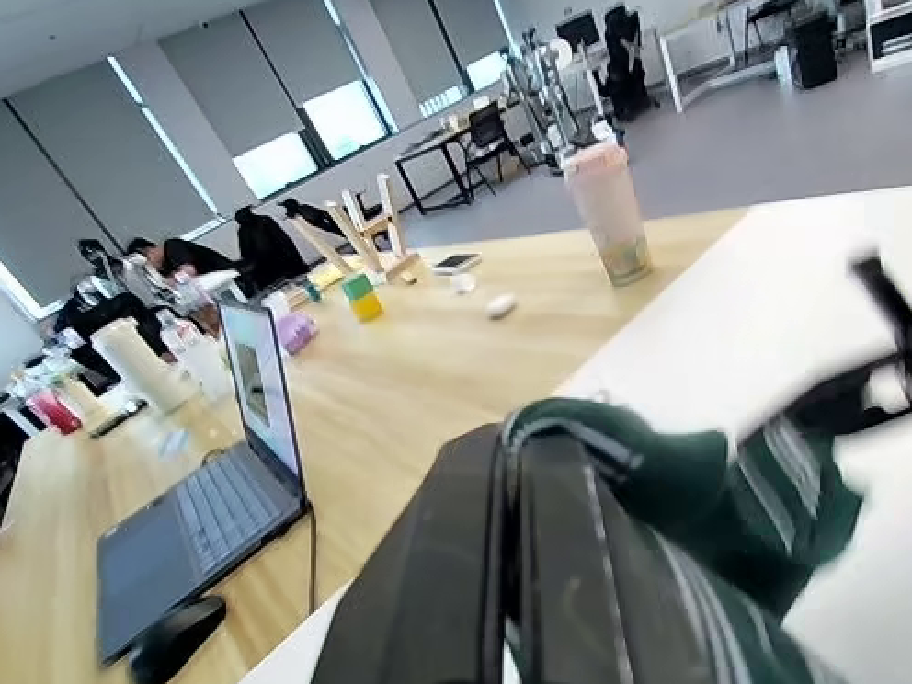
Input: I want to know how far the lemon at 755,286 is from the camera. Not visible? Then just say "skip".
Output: skip
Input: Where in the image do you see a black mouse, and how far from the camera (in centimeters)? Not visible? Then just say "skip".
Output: 181,640, 50.9 centimetres
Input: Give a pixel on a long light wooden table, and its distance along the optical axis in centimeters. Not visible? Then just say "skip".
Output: 427,363, 80.8 centimetres
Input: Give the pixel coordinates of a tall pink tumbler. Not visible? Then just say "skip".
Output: 609,212
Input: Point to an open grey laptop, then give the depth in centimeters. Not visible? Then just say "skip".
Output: 208,490, 74.1 centimetres
